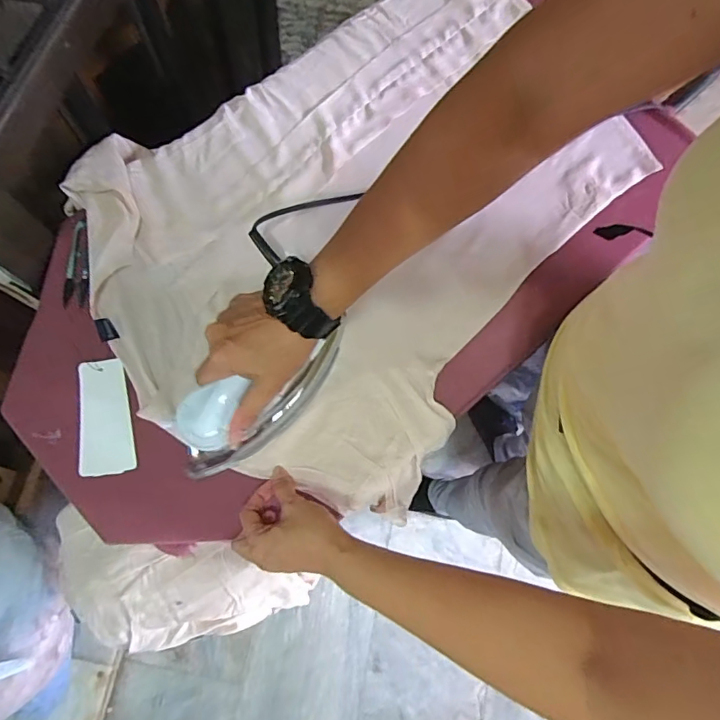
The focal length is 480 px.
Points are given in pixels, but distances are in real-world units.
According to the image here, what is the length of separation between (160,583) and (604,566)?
0.644 m

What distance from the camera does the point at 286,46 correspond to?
1002mm

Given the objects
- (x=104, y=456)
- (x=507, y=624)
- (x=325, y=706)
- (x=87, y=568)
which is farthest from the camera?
(x=325, y=706)

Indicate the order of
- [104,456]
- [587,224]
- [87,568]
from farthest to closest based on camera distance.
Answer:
1. [87,568]
2. [587,224]
3. [104,456]

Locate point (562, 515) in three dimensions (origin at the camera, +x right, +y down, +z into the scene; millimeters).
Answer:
(185, 142, 441)

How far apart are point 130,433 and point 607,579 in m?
0.486

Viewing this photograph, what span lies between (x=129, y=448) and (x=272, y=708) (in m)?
0.998

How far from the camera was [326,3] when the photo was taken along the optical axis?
35.37 inches

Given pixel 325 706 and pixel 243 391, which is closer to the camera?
pixel 243 391

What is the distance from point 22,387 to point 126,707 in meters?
1.054

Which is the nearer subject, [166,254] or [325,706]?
[166,254]

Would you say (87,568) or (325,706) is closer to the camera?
(87,568)

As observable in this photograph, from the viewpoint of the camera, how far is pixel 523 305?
0.572 m

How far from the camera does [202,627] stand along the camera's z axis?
75.5cm

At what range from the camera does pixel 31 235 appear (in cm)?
51.0

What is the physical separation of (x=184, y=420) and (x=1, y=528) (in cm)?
78.4

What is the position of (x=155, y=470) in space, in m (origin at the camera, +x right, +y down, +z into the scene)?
(-0.218, 0.118, 0.516)

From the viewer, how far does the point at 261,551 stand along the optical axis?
45.5 centimetres

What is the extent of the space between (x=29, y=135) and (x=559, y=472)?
2.091 feet

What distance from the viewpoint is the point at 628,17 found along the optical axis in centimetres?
22.6

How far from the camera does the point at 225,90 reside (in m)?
1.024

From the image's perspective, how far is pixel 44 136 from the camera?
52.7cm

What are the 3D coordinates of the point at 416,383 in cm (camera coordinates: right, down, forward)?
(6.3, 2.7, 54.2)
